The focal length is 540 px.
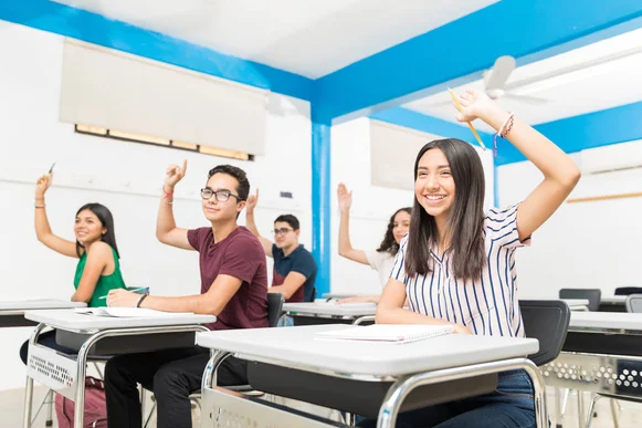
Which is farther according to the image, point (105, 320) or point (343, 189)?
point (343, 189)

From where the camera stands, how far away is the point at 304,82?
224 inches

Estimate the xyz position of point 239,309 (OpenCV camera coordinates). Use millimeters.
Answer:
(-298, 347, 1972)

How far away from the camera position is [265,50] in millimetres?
5049

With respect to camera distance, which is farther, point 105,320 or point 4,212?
point 4,212

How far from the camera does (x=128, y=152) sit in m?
4.42

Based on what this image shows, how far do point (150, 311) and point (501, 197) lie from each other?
271 inches

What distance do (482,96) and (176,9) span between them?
3566 millimetres

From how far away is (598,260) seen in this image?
670cm

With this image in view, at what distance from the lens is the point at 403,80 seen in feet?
15.7

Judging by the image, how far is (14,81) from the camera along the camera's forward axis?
3.91 metres

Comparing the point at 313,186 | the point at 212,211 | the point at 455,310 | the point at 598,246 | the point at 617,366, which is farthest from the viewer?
the point at 598,246

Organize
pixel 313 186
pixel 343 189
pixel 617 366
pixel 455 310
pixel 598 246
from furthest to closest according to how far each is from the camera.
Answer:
pixel 598 246 → pixel 313 186 → pixel 343 189 → pixel 617 366 → pixel 455 310

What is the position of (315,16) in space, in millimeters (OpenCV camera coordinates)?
(-45, -1617, 4430)

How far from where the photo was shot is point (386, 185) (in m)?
6.38

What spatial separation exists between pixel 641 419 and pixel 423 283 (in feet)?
7.95

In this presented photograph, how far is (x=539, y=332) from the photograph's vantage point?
56.5 inches

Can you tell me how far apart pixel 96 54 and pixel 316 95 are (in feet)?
7.47

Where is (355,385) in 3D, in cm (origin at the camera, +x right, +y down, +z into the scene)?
(6, 29, 92)

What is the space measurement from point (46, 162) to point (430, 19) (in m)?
3.19

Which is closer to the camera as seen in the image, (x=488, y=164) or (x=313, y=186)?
(x=313, y=186)

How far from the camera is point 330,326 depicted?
138 cm

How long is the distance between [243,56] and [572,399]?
3.98 meters
